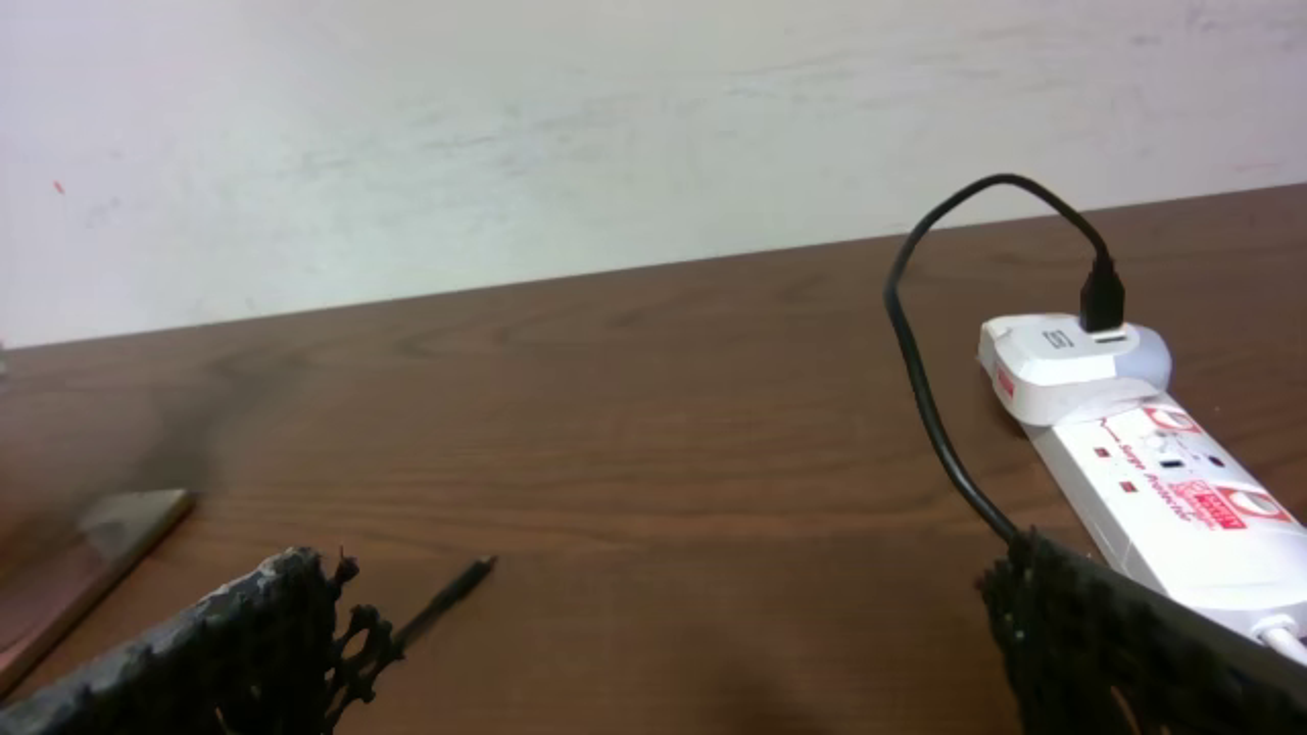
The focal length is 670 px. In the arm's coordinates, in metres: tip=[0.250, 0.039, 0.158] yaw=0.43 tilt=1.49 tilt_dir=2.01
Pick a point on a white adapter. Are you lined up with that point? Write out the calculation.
White adapter: at (1191, 529)
Where the gripper would land if lowered vertically: below the image
Offset right in the image ≈ 0.179 m
Offset up in the image ≈ 0.118 m
Image right, in the arm's axes = (cos(yaw), sin(yaw)) = (cos(0.43), sin(0.43)) = (0.909, 0.417)
Image up, in the arm's axes = (-sin(yaw), cos(yaw)) = (-0.417, 0.909)
Move = offset right × image right + offset up × image up = 0.179 × (0.909, 0.417) + 0.118 × (-0.417, 0.909) = (0.114, 0.182) m
New position = tip + move = (0.250, 0.039) + (0.114, 0.182) = (0.364, 0.221) m
Distance to move = √(0.114² + 0.182²) = 0.215 m
Lined up (within 0.02 m)? 0.215 ≥ 0.02, so no
